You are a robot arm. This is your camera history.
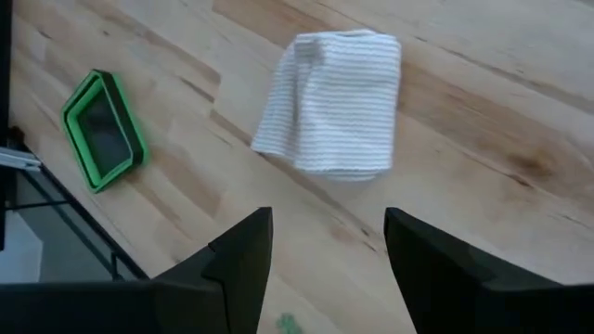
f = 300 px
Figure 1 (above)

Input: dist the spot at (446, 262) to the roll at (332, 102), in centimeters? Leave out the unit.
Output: 12.5
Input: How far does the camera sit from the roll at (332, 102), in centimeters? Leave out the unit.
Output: 17.6
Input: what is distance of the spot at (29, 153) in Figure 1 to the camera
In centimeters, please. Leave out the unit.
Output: 46.8
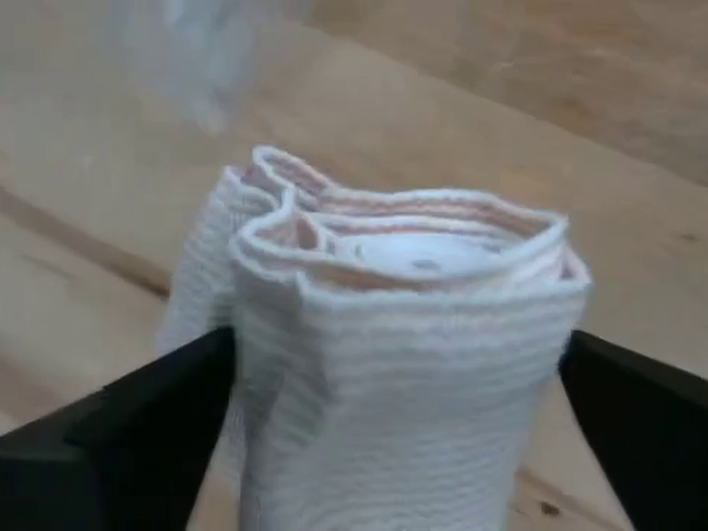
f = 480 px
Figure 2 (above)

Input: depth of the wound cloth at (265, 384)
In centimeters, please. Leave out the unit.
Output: 9.3
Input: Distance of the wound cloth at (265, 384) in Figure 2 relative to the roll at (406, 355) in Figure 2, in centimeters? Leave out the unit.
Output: 3.0
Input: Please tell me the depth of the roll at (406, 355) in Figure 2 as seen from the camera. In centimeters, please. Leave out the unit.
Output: 8.0
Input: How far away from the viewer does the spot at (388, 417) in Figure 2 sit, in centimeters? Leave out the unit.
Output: 8.6
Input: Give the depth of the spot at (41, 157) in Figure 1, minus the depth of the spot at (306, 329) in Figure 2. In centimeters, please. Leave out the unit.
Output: 37.4
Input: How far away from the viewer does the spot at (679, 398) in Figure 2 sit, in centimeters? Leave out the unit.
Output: 7.2
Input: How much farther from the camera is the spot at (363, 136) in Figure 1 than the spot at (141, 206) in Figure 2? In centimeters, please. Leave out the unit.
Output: 4.3
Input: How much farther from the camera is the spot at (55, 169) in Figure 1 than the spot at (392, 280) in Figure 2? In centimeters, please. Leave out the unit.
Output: 35.9
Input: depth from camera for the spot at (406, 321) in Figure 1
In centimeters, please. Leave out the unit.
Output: 22.3
